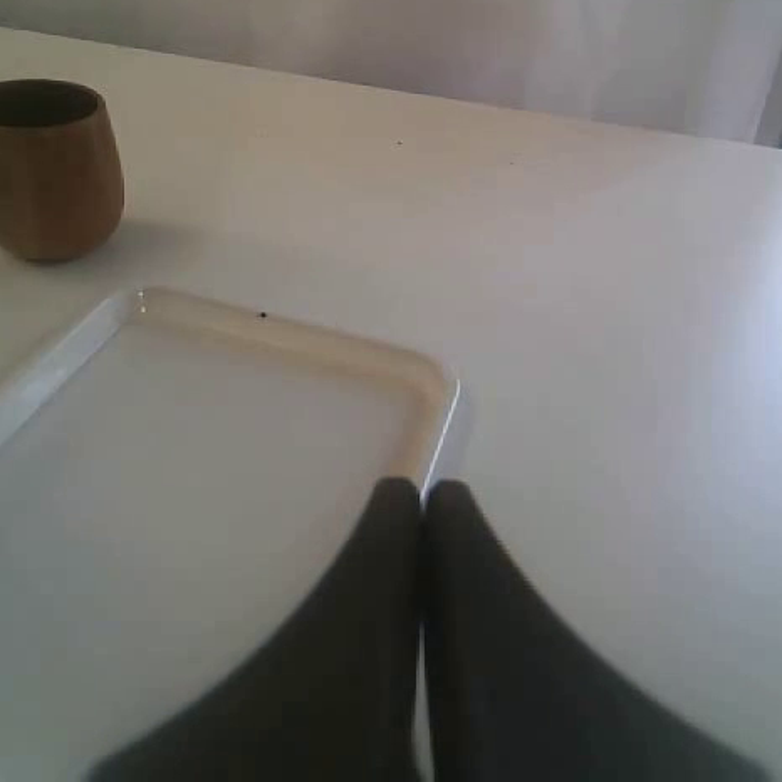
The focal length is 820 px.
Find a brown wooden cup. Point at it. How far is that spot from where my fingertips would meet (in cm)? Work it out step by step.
Where the fingertips would meet: pixel (425, 572), depth: about 12.0 cm
Brown wooden cup: pixel (41, 168), depth: about 40.3 cm
Ahead = object depth - fingertip depth = 40.3 - 12.0 = 28.3 cm
Right of the fingertips: about -18.2 cm
Down from the fingertips: about -11.7 cm
Straight-line distance = sqrt(ahead^2 + right^2 + down^2) = sqrt(28.3^2 + (-18.2)^2 + (-11.7)^2) = 35.6 cm
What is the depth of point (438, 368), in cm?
39.6
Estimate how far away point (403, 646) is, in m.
0.078
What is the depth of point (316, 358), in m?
0.400
